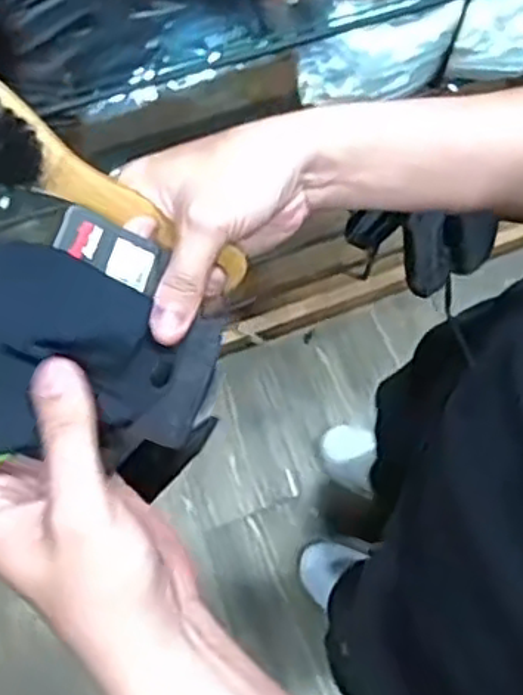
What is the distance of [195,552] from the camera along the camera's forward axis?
4.974ft

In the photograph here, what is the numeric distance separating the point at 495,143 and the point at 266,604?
1213 millimetres

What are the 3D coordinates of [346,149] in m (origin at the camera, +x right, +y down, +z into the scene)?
(0.042, -0.098, 0.396)

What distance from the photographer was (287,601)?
148.2cm

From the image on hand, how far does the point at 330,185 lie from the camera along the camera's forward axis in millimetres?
408

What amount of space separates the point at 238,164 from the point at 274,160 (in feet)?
0.06

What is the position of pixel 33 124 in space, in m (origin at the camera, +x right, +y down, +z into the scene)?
(-0.101, -0.099, 0.353)

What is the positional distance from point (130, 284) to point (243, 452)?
1.19 metres

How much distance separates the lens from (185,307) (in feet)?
1.25

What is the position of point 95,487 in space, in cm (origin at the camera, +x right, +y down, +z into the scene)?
(-6.4, 5.1, 33.0)

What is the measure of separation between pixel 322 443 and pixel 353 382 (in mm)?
124

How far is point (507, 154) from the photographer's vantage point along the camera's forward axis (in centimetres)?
40.6

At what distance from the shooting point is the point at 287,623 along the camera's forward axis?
147.2cm

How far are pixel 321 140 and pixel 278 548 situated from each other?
1184mm

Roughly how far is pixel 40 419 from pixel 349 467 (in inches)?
43.82

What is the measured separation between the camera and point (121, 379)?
37.0cm

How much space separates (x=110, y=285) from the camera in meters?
0.37

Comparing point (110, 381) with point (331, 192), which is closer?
point (110, 381)

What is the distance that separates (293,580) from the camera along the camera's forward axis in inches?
58.58
